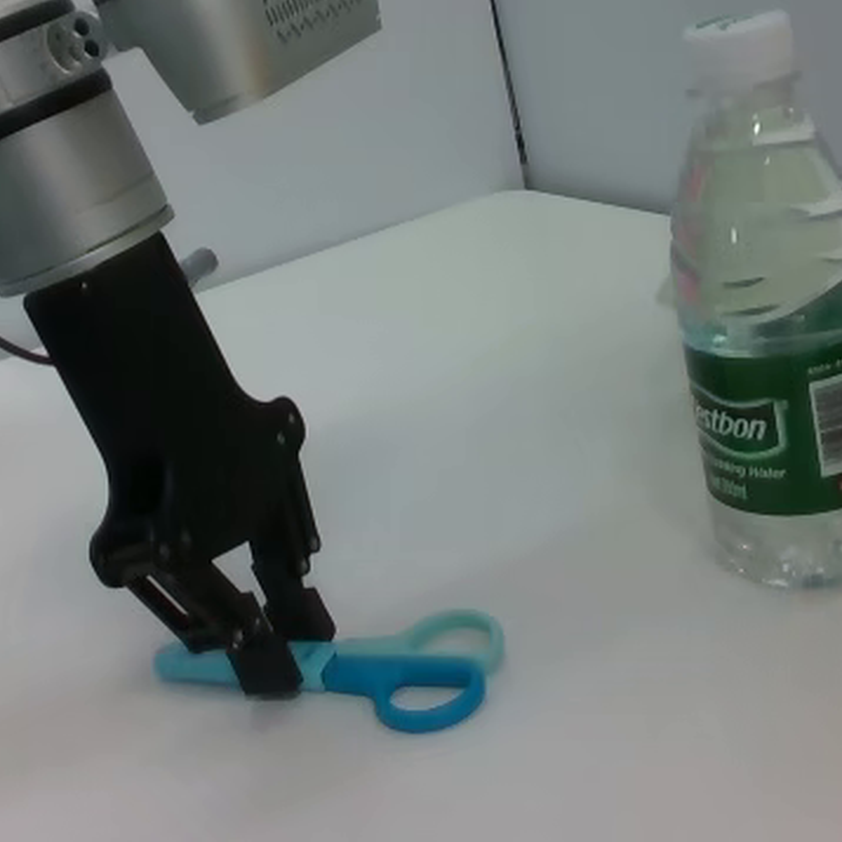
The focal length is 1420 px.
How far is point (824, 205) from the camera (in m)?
0.425
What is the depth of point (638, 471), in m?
0.564
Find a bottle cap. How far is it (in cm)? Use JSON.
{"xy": [739, 52], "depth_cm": 41.4}
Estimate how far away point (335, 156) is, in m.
1.001
